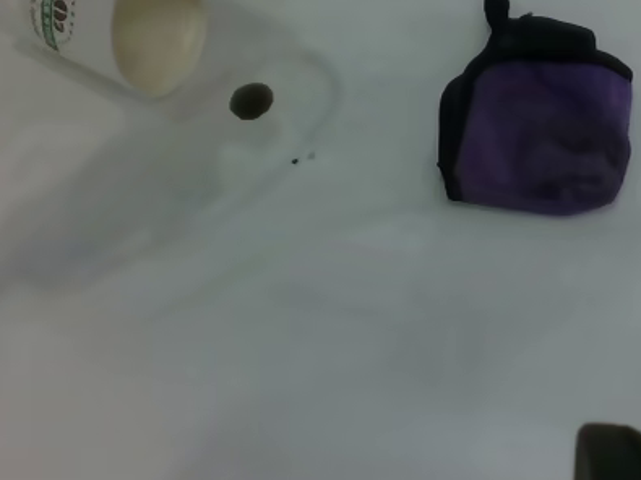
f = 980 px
Which way, leftward or rightward in the camera's view, must the rag be slid to knock into the stain? -> Leftward
Measured horizontally, which is nearer the left border of the photo: the rag or the cup? -> The cup
To stop the cup from being pushed sideways into the stain, which side of the cup should a stopper go on, right or left, as the camera sees it? -> Right
In a Cartesian frame with y pointing up over the image, would subtracting the y of the cup from the y of the rag give a negative or positive number? -> Negative
